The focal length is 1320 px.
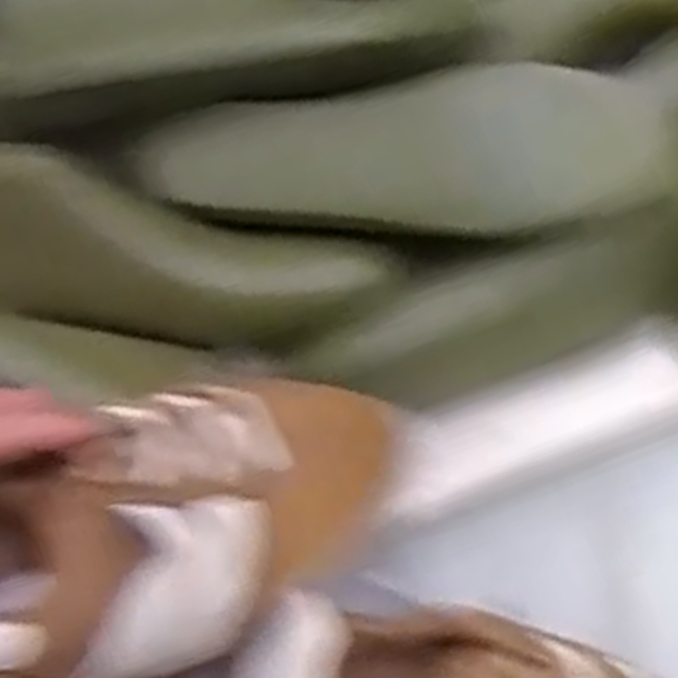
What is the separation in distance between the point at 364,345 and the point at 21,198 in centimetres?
16.5

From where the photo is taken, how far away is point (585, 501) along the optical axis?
1.983ft

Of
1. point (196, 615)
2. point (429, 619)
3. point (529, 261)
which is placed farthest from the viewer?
point (529, 261)

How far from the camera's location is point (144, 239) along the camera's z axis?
613 mm

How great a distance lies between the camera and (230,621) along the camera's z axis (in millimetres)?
468

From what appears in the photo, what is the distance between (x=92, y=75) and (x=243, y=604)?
266mm

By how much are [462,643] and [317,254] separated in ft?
0.68

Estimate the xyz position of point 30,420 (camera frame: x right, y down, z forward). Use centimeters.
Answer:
(-10.1, 2.7, 44.0)

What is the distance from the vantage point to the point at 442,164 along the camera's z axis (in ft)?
2.19

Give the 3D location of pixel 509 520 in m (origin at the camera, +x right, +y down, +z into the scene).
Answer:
(0.079, 0.084, 0.601)

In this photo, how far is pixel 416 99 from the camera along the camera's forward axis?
2.064 feet

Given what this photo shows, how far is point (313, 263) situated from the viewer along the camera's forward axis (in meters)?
0.62

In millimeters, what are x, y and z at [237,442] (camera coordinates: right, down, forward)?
(-39, 40, 509)

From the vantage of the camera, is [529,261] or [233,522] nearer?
[233,522]

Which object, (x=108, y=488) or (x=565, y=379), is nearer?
(x=108, y=488)

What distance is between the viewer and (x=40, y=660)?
0.42 metres

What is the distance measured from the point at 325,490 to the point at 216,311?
141mm

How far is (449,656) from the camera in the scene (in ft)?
1.62

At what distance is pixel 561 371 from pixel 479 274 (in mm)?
82

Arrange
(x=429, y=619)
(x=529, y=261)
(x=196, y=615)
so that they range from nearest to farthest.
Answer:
(x=196, y=615) → (x=429, y=619) → (x=529, y=261)

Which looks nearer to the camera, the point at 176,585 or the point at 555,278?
the point at 176,585

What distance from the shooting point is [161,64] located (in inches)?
23.98

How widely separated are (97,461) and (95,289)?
0.16 meters
